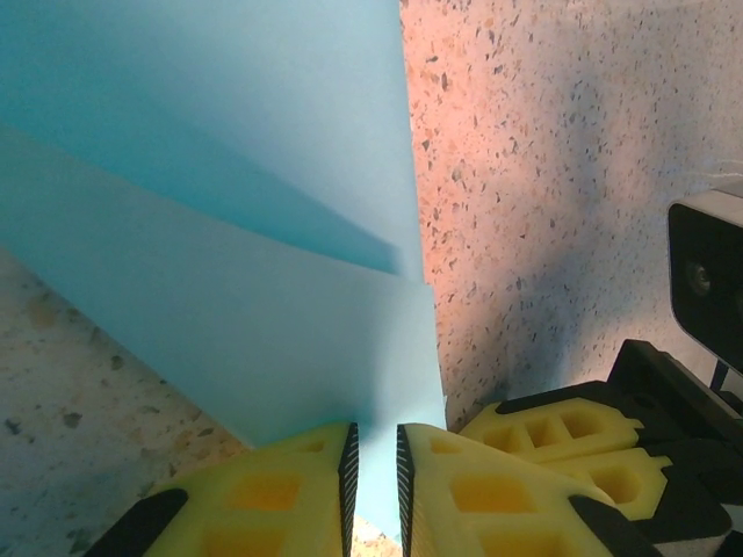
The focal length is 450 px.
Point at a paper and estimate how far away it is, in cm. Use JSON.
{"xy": [233, 233], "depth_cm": 6.7}
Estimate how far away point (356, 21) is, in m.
0.083
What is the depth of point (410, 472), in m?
0.074
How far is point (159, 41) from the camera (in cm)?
6.1
